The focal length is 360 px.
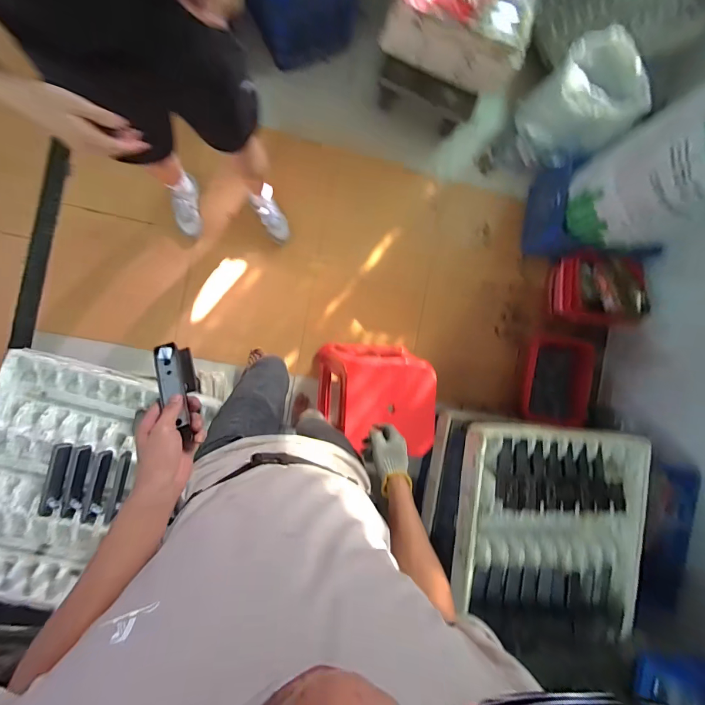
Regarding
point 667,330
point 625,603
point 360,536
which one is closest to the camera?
point 360,536

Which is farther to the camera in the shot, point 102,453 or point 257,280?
point 257,280

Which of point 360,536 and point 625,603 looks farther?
point 625,603

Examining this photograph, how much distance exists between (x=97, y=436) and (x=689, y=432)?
177.9cm

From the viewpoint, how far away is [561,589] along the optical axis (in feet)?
3.157

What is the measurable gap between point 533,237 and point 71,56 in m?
1.652

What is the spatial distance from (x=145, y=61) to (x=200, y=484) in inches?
31.19

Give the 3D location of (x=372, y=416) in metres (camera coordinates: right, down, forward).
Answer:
(0.061, 0.192, 1.091)

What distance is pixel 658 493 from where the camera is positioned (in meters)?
1.347

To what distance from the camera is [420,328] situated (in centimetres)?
169.4

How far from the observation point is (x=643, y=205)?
45.39 inches

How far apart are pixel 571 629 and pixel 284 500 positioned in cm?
100.2

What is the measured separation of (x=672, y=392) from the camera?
4.394 feet

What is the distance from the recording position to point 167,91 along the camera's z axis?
75.5cm

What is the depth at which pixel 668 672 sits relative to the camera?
0.924m

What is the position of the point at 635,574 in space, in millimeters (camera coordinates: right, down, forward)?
(785, 615, 1002)

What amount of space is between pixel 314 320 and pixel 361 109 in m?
0.933

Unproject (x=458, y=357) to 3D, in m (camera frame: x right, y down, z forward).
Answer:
(0.497, 0.023, 1.695)

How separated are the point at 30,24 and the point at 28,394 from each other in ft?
2.348

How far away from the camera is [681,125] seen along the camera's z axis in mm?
1016

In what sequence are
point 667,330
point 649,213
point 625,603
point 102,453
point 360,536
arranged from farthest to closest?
point 667,330 > point 649,213 > point 625,603 > point 102,453 > point 360,536

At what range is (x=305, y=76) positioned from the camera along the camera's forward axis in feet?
4.864

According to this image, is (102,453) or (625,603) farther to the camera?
(625,603)
